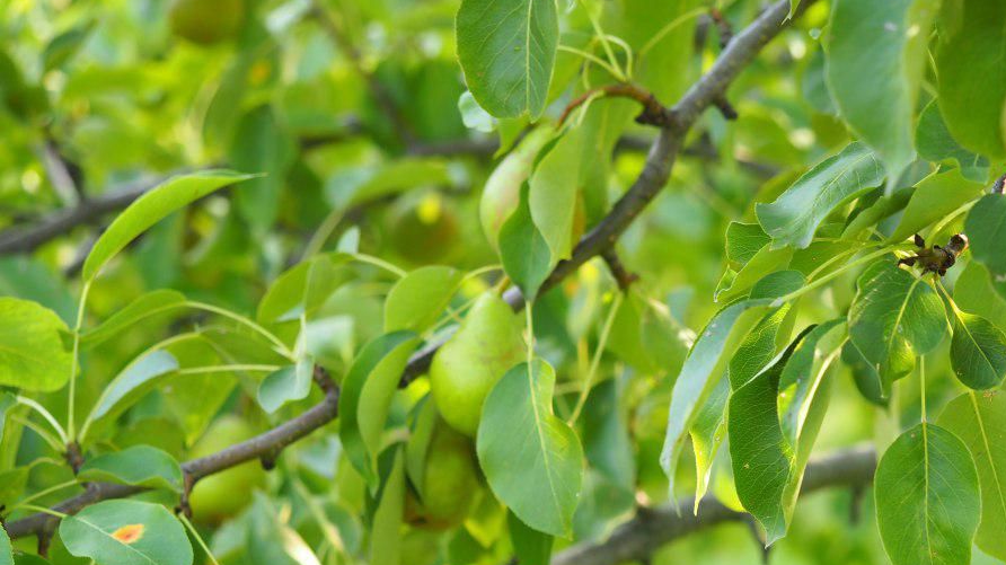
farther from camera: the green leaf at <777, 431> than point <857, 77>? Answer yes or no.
yes
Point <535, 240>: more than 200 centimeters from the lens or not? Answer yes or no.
no
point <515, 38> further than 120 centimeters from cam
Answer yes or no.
no
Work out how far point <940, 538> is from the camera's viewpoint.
About 86.1 centimeters from the camera.
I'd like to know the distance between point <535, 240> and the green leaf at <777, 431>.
About 20.8 centimeters, straight-line.
